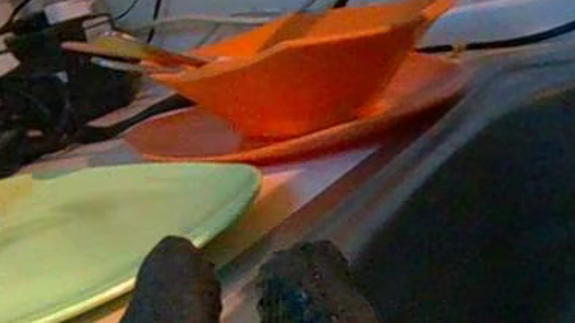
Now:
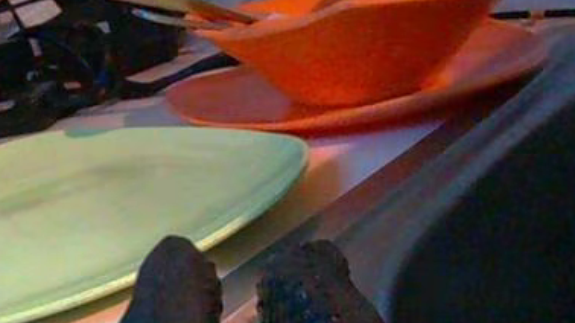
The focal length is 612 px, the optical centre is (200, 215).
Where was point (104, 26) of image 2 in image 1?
[62, 76]
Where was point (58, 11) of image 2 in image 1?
[16, 64]
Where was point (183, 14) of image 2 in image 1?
[138, 60]
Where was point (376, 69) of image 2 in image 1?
[317, 102]
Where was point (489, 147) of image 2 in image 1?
[420, 164]
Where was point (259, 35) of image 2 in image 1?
[210, 76]
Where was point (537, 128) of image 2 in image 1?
[462, 147]
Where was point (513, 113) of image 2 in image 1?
[440, 134]
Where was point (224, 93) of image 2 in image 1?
[180, 132]
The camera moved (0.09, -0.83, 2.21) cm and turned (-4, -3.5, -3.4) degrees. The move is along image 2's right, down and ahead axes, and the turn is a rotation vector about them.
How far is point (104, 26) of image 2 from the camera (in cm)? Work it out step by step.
In image 1: (62, 76)
Lens distortion: small
Without the rotation = (62, 76) rotated by (4, 3.5, 3.4) degrees = (108, 25)
Shift in x = 108 − 104 = 4 px, too small to triangulate
Depth by eye ≈ 62.0 cm
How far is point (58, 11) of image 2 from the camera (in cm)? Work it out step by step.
In image 1: (16, 64)
Lens distortion: small
Without the rotation = (16, 64) rotated by (4, 3.5, 3.4) degrees = (63, 11)
Shift in x = 63 − 58 = 5 px, too small to triangulate
Depth by eye ≈ 67.7 cm
